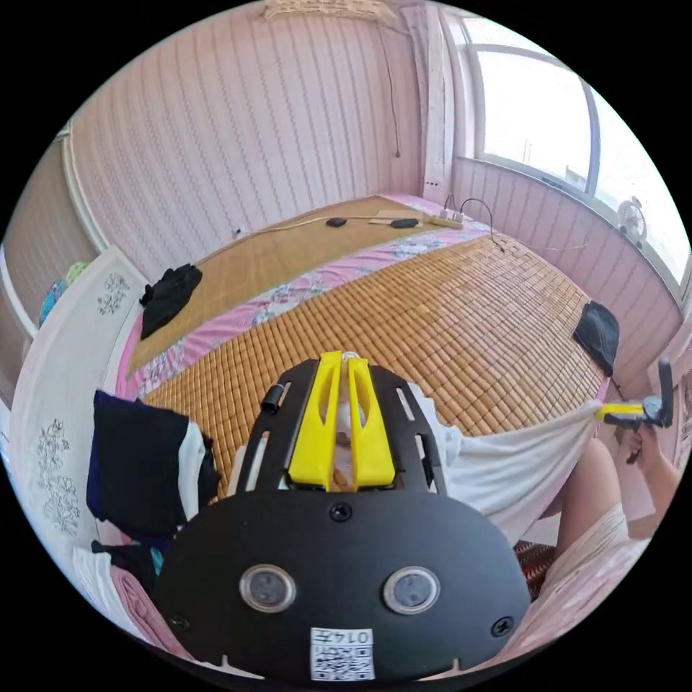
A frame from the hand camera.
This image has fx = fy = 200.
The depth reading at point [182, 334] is 29.4 inches.
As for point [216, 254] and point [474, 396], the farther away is point [216, 254].
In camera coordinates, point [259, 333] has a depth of 26.0 inches.
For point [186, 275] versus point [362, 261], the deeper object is point [186, 275].
